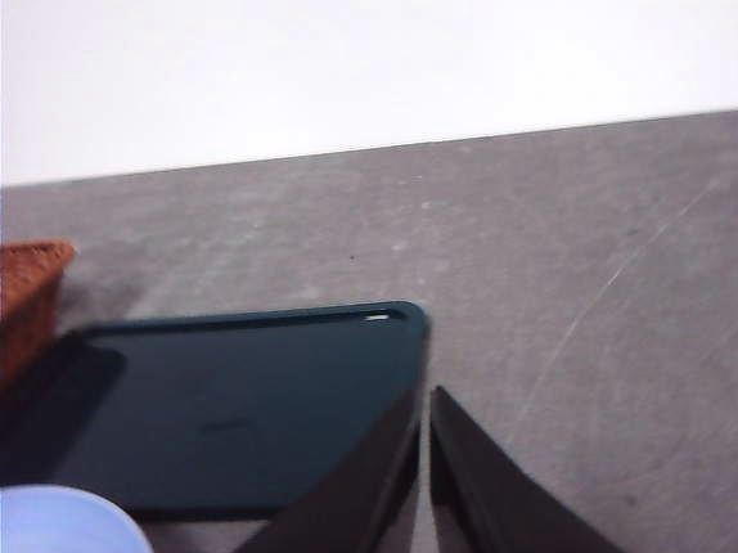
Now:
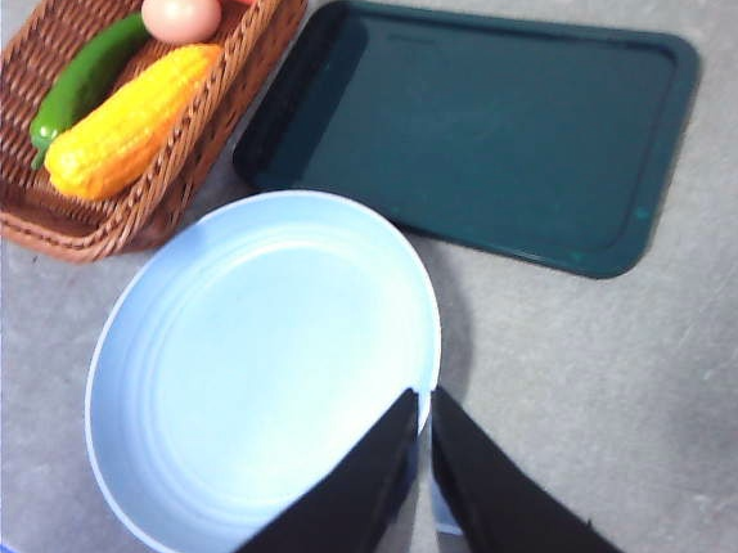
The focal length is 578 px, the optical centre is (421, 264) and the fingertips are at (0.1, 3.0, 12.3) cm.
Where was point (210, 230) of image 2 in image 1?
out of view
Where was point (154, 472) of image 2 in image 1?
out of view
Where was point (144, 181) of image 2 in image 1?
out of view
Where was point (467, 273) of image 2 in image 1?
[213, 548]
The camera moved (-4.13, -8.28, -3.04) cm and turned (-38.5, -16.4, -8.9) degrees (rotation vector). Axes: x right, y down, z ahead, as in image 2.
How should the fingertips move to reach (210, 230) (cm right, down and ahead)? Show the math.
Same point in image 1: out of view, so can't triangulate
Depth by eye: about 34.5 cm
Right of the camera = (x - centre x) * depth / focal length = (210 - 421) * 34.5 / 578 = -12.6 cm
Down from the camera = (y - centre y) * depth / focal length = (230 - 264) * 34.5 / 578 = -2.0 cm
Offset = (right, down, depth) - fingertips = (-12.6, -2.0, 34.5) - (0.1, 3.0, 12.3) = (-12.7, -5.0, 22.2) cm
If I closed now, would that point be between the fingertips? no
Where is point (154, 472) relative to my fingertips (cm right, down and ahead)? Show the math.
Same point in image 1: out of view, so can't triangulate
Depth by eye: about 31.0 cm
Right of the camera = (x - centre x) * depth / focal length = (154 - 421) * 31.0 / 578 = -14.3 cm
Down from the camera = (y - centre y) * depth / focal length = (472 - 264) * 31.0 / 578 = 11.2 cm
Offset = (right, down, depth) - fingertips = (-14.3, 11.2, 31.0) - (0.1, 3.0, 12.3) = (-14.4, 8.2, 18.7) cm
If I closed now, would that point be between the fingertips? no
